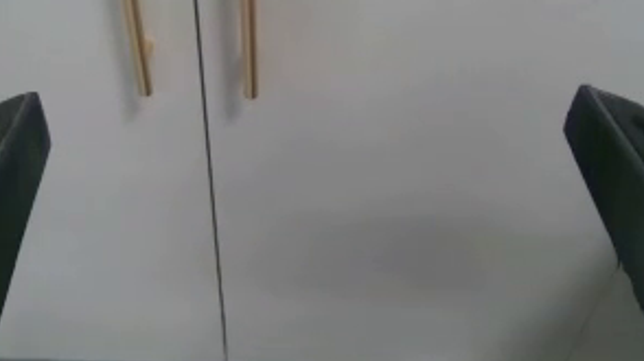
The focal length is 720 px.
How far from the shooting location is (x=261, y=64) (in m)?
0.533

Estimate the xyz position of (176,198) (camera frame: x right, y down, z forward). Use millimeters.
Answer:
(-132, 16, 635)

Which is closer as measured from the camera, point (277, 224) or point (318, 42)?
point (318, 42)

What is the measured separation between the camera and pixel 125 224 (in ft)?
2.153

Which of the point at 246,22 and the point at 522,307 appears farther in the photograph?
the point at 522,307

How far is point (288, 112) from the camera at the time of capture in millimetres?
569

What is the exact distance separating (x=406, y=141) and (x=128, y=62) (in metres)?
0.234

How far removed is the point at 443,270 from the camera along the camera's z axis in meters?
0.733

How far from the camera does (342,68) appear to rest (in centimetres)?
54.1

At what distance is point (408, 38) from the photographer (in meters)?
0.525

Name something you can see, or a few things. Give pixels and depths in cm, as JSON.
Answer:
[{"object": "cabinet doors", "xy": [439, 71], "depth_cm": 54.9}]

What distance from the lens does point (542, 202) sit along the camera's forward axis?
26.23 inches

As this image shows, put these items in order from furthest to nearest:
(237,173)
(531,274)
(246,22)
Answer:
1. (531,274)
2. (237,173)
3. (246,22)

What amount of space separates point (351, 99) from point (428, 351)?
391 millimetres

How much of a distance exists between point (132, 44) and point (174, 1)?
42mm

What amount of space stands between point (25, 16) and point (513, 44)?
13.96 inches

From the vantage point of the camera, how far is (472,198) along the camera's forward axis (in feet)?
2.154

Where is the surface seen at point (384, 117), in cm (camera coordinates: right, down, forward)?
(4.8, -5.1, 58.0)
